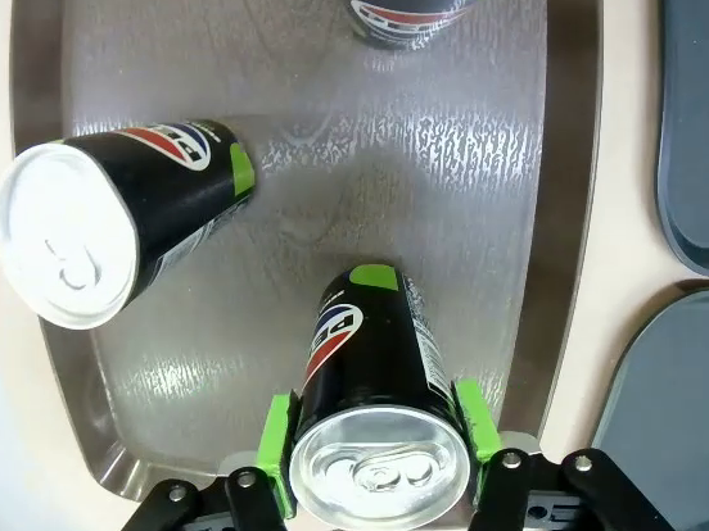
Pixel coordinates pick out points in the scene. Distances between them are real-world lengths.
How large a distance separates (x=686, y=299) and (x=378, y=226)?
191mm

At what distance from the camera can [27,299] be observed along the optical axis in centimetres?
11.2

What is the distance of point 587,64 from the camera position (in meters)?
0.18

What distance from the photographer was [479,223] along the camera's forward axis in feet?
0.73

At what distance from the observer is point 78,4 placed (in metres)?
0.19

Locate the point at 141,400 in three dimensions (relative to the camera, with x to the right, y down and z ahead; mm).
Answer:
(-135, 86, 267)

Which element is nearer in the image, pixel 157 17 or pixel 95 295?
pixel 95 295

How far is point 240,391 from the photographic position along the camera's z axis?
10.23 inches

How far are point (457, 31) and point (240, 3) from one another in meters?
0.10

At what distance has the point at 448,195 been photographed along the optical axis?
217 mm

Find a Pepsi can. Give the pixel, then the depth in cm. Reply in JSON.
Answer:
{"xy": [373, 368], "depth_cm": 12.7}

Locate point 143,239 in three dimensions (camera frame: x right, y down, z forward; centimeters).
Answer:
(-5.3, -0.7, 10.8)

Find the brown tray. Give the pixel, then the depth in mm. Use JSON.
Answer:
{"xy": [483, 214], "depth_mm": 220}

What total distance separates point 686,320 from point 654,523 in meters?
0.22

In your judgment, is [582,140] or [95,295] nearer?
[95,295]

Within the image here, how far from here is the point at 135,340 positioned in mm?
252

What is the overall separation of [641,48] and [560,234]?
0.11 metres

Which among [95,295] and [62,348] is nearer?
[95,295]

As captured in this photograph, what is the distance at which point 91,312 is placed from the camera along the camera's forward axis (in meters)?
0.11
